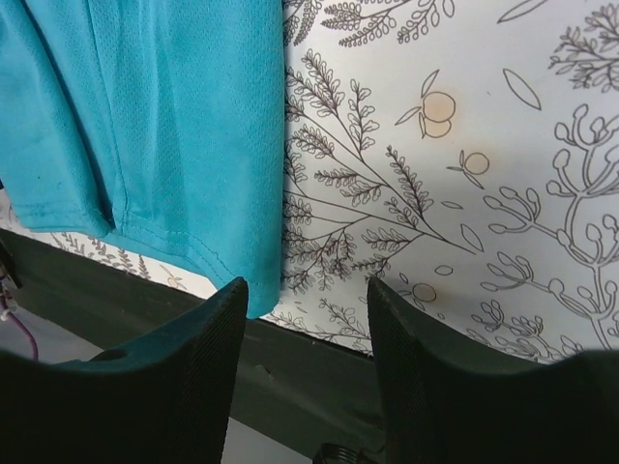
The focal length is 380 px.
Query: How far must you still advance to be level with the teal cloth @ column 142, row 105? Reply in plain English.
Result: Looks like 0.064 m.
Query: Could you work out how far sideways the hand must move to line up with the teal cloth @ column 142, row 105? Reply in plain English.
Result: That's 0.070 m to the left.
